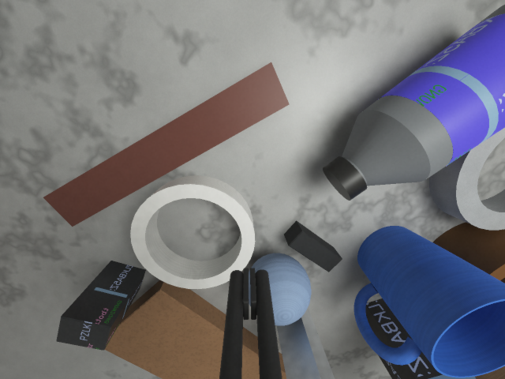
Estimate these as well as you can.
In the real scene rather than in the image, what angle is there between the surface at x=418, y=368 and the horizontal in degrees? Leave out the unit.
90
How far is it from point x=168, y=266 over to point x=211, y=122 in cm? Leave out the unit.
12.7
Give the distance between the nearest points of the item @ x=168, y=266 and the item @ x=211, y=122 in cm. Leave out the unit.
0.7
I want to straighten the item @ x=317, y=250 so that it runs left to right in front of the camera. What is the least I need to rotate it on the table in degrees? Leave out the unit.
38
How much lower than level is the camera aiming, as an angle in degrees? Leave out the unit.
70
